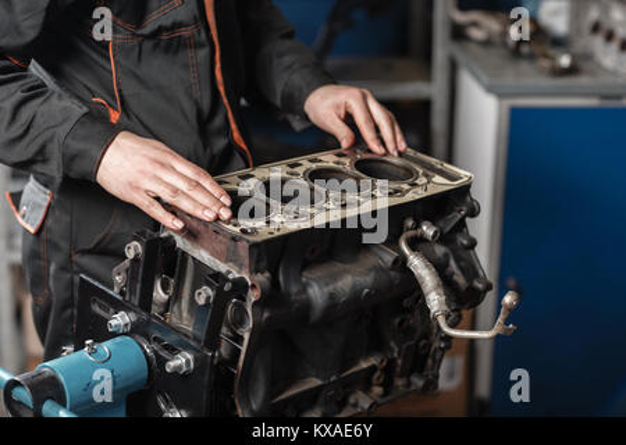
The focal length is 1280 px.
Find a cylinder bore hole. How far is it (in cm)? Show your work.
Position in the image: (384, 170)
Endpoints: (355, 164), (415, 174)
Size in the image = sqrt((415 - 355)^2 + (174 - 164)^2) = 61 px
True size ≈ 8.0 cm
Distance from the camera = focal length * true size / size in the image = 1280 * 8.0 / 61 = 167.9 cm
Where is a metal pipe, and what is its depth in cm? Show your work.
Position in the image: (438, 292)
Endpoints: (399, 239), (495, 335)
Size in the image = sqrt((495 - 399)^2 + (335 - 239)^2) = 136 px
True size ≈ 15.5 cm
Distance from the camera = focal length * true size / size in the image = 1280 * 15.5 / 136 = 145.9 cm
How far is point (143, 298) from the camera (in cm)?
149.5
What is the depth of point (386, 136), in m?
1.72
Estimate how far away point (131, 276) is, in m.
1.50
